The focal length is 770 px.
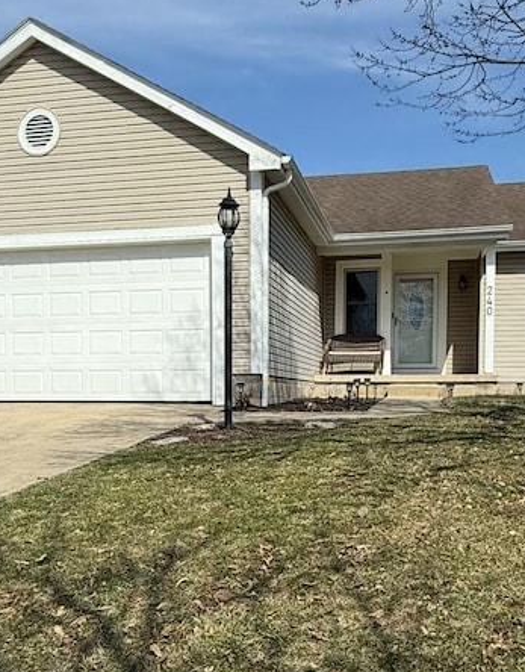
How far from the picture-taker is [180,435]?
24.6 feet

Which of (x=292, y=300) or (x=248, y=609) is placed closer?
(x=248, y=609)

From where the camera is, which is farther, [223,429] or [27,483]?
[223,429]

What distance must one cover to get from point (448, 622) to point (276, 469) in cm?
252

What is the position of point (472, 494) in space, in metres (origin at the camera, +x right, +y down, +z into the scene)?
(1.27, 0.96, 4.62)

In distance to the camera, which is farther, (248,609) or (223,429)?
(223,429)

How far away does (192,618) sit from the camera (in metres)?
3.15

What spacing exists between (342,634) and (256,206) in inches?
321

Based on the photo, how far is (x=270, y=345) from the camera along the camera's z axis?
1082 centimetres

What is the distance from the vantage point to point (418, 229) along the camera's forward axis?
545 inches

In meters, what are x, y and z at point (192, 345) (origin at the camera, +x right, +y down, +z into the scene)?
(-0.97, 0.15, 10.77)

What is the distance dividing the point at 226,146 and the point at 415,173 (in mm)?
8236

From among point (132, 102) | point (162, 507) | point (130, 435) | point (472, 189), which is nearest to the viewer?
point (162, 507)

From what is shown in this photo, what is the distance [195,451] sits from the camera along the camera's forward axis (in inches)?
251

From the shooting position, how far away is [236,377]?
34.6 feet

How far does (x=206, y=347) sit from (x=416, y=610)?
7759 mm

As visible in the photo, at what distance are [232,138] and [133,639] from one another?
850 centimetres

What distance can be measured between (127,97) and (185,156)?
124 cm

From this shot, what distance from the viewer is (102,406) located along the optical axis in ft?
35.0

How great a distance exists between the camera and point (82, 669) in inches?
111

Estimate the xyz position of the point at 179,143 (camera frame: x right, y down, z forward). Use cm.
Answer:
(-115, -264, 1104)

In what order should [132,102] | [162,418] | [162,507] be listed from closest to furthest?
[162,507] < [162,418] < [132,102]

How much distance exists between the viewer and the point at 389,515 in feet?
14.0
